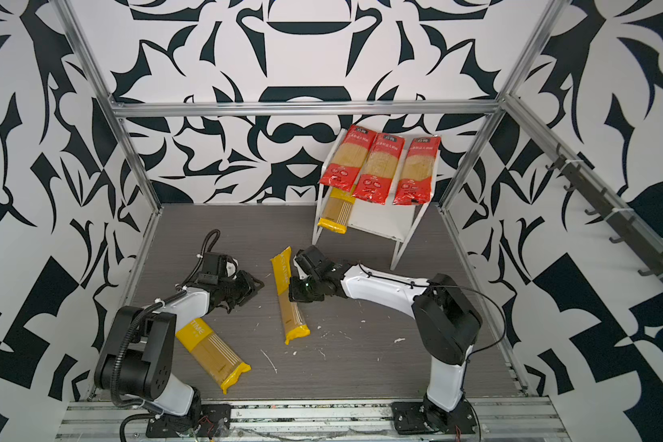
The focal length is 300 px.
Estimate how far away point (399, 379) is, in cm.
81.9
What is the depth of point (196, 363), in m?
0.836
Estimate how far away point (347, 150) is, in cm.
89.3
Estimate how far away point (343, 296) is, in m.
0.675
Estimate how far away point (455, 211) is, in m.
1.282
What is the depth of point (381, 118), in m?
1.005
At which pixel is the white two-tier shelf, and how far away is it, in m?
(395, 223), 0.964 m
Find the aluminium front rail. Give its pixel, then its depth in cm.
(508, 420), 77.2 cm
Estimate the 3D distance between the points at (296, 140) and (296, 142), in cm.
0.9
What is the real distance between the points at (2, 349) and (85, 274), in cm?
28.8
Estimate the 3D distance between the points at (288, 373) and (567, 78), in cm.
103.0
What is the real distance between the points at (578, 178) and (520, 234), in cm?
26.1
